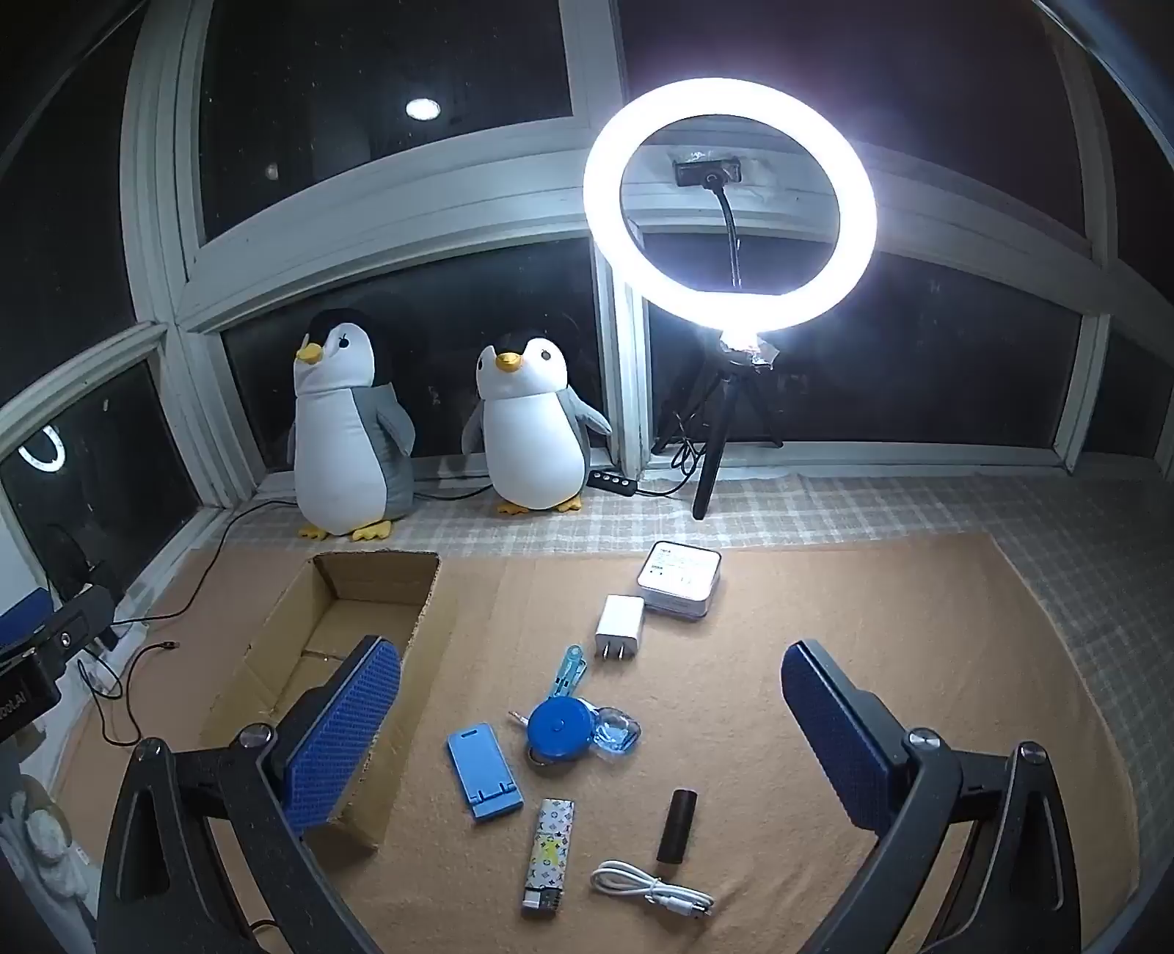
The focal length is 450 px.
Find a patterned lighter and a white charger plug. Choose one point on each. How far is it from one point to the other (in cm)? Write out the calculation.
Patterned lighter: at (556, 813), depth ≈ 25.0 cm
White charger plug: at (617, 634), depth ≈ 36.1 cm
Offset in the image plane ≈ 10.8 cm
Depth offset = 36.1 − 25.0 = 11.1 cm
Straight-line distance = √(offset in the image plane² + depth offset²) = √(10.8² + 11.1²) = 15.5 cm
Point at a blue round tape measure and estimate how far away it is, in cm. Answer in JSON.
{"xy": [560, 730], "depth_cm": 29.3}
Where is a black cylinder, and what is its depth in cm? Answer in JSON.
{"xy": [679, 823], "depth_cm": 23.3}
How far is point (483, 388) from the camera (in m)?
0.493
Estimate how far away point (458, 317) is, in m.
0.539
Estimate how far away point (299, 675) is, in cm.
35.4
